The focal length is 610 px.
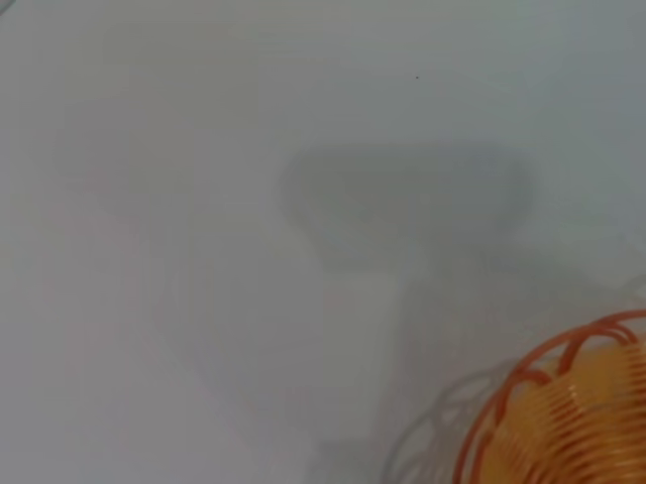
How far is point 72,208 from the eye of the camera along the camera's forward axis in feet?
0.956

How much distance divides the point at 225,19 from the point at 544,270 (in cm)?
20.6

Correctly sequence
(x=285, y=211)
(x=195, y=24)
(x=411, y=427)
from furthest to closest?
(x=195, y=24) → (x=285, y=211) → (x=411, y=427)

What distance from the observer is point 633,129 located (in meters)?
0.273

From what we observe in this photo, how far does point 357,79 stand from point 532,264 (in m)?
0.123

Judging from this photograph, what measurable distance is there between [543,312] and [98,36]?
263 millimetres

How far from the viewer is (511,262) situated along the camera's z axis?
25.4cm

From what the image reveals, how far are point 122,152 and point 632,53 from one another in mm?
245

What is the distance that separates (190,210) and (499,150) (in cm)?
14.2

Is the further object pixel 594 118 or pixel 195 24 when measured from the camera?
pixel 195 24

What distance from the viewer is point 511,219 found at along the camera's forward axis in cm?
26.1

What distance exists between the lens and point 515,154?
27.3 cm

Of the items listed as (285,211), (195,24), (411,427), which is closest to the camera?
(411,427)

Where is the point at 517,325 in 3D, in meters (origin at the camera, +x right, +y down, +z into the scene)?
(0.079, 0.032, 0.243)

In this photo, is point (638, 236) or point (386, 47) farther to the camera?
point (386, 47)

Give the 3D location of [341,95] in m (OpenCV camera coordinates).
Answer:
(0.012, -0.073, 0.300)

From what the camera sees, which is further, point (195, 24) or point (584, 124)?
point (195, 24)

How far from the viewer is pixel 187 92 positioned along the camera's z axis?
312mm

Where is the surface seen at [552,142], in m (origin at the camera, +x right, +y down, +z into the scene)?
(0.104, -0.045, 0.273)

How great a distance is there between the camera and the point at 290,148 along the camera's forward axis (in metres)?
0.291

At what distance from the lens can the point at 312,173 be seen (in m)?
0.283

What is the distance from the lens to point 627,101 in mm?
277

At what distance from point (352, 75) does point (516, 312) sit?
14.0cm
